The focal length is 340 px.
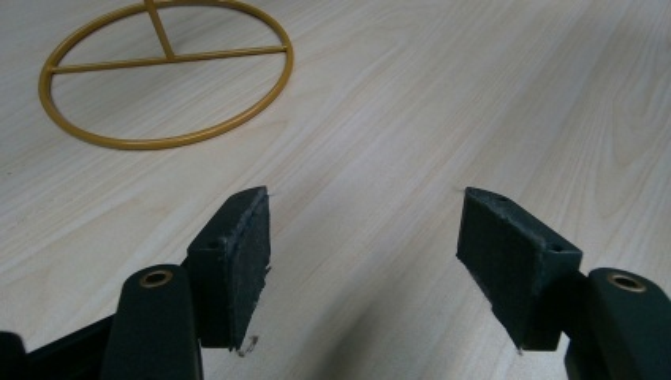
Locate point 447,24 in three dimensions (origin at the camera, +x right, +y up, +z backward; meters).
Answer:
(0.089, 0.133, -0.274)

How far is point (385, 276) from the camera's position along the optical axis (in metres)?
0.154

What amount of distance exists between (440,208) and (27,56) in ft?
0.942

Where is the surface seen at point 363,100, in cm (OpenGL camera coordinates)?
(1.7, 5.7, -21.9)

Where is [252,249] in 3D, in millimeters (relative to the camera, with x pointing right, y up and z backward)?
(-20, -14, -84)

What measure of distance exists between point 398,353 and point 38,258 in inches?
6.41

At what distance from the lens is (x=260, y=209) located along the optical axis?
9.1 centimetres

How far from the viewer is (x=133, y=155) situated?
0.615 feet

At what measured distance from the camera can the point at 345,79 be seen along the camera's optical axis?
0.230 metres

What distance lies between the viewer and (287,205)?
173mm

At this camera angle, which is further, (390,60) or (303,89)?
(390,60)

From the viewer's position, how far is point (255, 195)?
0.093m

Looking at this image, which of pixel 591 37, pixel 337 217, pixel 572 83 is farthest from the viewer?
pixel 591 37

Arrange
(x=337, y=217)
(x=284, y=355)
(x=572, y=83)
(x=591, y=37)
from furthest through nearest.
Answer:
(x=591, y=37) → (x=572, y=83) → (x=337, y=217) → (x=284, y=355)

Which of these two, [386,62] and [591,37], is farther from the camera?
[591,37]

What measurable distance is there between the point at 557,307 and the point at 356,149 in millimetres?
138

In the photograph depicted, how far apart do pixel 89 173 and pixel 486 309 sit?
20.7 centimetres

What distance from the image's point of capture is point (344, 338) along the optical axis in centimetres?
13.9

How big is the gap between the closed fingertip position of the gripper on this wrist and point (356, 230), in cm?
5.5

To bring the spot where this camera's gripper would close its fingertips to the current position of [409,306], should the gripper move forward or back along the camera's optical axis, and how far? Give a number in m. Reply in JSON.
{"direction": "forward", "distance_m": 0.034}

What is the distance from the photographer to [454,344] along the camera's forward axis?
139mm

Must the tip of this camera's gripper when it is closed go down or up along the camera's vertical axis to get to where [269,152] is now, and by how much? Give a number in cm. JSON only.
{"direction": "up", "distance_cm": 2.8}

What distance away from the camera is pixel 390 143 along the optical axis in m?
0.200

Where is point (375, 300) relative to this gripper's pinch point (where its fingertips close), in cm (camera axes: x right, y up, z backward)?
(0.8, -4.0, -3.5)

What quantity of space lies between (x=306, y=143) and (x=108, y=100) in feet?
0.419

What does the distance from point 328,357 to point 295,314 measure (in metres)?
0.022

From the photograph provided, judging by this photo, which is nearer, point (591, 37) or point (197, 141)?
point (197, 141)
